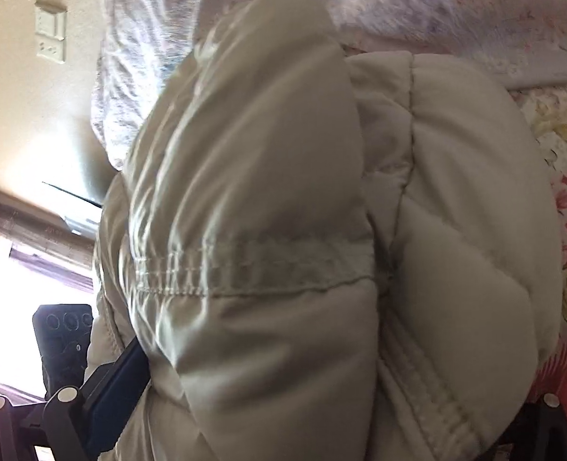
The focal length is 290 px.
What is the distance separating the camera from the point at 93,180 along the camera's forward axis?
94.9 cm

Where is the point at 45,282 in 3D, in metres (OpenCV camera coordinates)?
(-2.910, 0.587, 2.621)

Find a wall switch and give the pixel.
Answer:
(51,35)

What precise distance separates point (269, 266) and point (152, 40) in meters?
0.300

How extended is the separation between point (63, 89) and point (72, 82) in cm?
6.1

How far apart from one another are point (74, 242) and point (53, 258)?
0.356 meters

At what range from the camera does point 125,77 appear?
0.313 metres

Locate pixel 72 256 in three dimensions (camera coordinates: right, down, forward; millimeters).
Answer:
(-2409, 259, 2684)

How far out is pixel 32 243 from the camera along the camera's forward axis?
7.914 ft

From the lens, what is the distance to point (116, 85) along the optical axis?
1.087 ft

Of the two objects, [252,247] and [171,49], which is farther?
[171,49]

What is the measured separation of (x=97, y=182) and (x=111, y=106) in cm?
72.1

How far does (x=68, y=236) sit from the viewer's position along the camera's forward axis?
270.3 cm

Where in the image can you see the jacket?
[275, 179]

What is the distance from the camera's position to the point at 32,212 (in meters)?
2.424

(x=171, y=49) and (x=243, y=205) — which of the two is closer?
(x=243, y=205)

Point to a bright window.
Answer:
(16,321)

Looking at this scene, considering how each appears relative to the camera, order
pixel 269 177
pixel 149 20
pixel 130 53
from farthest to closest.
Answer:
pixel 130 53 > pixel 149 20 > pixel 269 177

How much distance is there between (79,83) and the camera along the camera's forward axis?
0.516 metres

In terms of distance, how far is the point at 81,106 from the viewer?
1.993 feet
